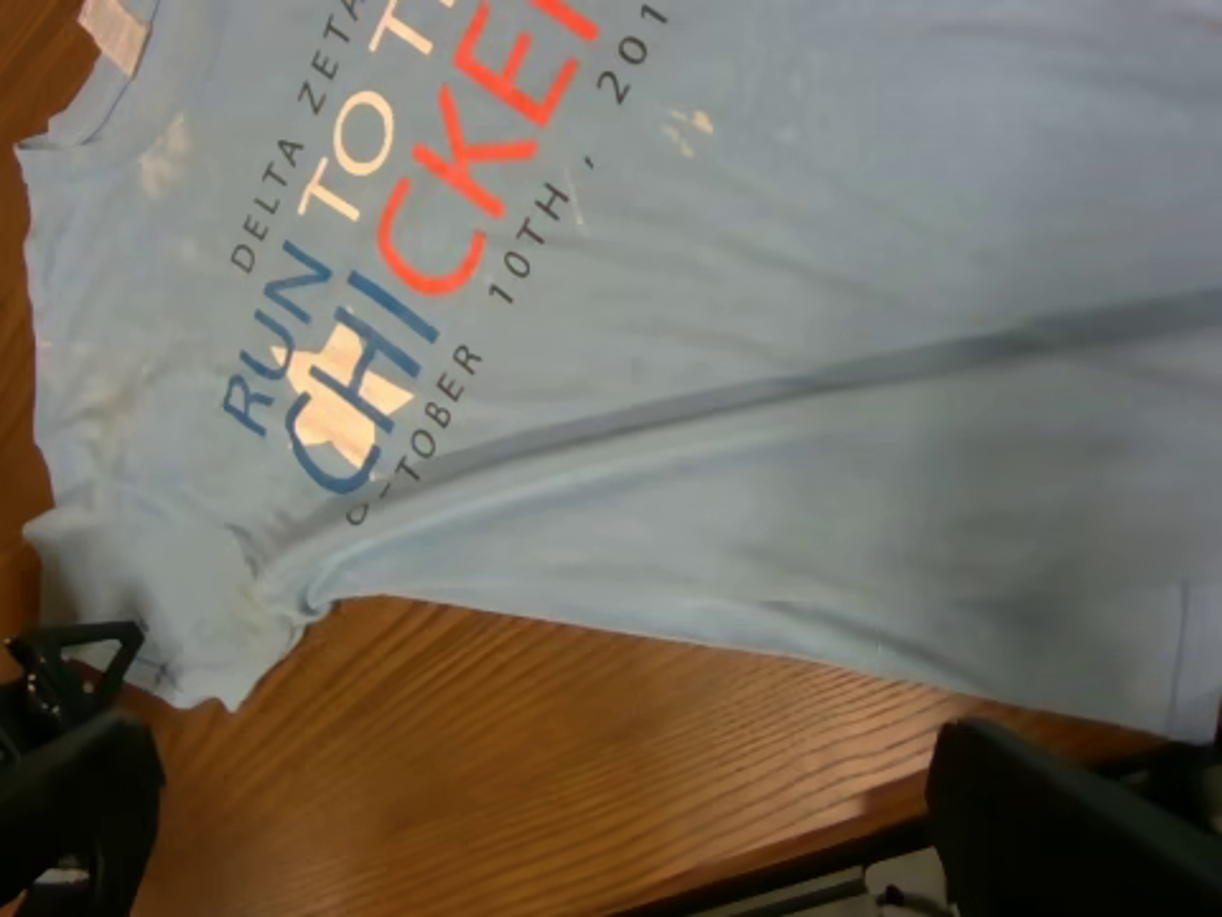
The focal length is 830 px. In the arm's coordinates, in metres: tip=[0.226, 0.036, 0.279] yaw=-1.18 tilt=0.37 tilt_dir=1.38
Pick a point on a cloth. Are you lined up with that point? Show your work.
Cloth: at (772, 327)
Spot straight below the gripper: (753, 393)
Offset right in the picture ≈ 0.006 m
Offset up in the picture ≈ 0.029 m
Picture right, in the arm's axes = (cos(yaw), sin(yaw)) = (cos(-1.18), sin(-1.18)) = (0.381, -0.925)
Picture up, in the arm's axes = (-sin(yaw), cos(yaw)) = (0.925, 0.381)
Move = offset right · picture right + offset up · picture up = 0.006 · (0.381, -0.925) + 0.029 · (0.925, 0.381) = (0.029, 0.005) m
Goal = tip + move = (0.226, 0.036) + (0.029, 0.005) = (0.255, 0.041) m
Length of the move = √(0.029² + 0.005²) = 0.029 m
Lined up (within 0.02 m)? 0.029 ≥ 0.02, so no
